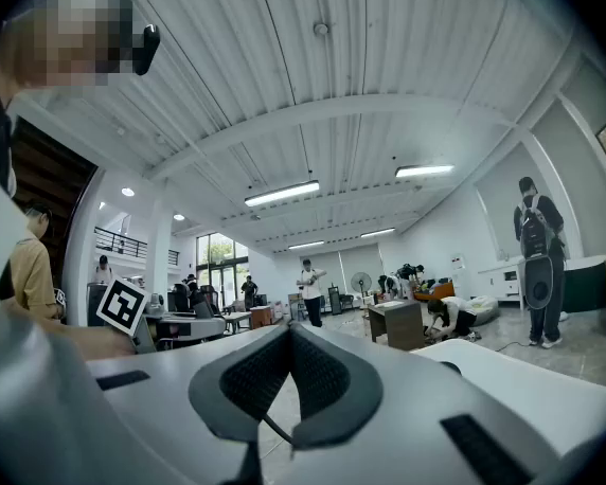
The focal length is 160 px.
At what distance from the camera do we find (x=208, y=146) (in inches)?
56.08

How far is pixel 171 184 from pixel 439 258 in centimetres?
623.0

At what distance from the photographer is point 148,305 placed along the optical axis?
16.8 centimetres

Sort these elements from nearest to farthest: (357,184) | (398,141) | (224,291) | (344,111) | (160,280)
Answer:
(344,111) → (160,280) → (398,141) → (357,184) → (224,291)

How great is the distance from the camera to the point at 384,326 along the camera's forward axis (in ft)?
7.07

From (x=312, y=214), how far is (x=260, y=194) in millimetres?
1808

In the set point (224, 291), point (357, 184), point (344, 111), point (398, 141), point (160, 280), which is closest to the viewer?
point (344, 111)

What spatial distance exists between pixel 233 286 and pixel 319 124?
5174 mm

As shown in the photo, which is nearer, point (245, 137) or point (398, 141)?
point (245, 137)

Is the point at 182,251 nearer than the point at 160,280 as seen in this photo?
No

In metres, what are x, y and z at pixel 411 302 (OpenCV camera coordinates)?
(1.354, 0.729, 1.722)

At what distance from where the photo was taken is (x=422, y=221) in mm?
4333

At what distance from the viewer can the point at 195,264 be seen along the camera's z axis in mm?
5403

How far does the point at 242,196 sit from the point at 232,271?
11.057 ft

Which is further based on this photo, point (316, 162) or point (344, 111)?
point (316, 162)

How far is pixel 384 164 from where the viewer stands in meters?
2.42

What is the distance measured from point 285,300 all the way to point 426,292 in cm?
444.6

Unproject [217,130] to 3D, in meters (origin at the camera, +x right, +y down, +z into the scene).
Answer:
(-0.919, -1.241, 1.433)

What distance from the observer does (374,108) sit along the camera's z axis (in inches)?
50.22

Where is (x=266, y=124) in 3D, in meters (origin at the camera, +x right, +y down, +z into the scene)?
(-0.345, -1.164, 1.357)

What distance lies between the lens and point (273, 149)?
1887 mm

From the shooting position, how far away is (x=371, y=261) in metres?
5.18

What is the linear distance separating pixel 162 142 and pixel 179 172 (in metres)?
0.55
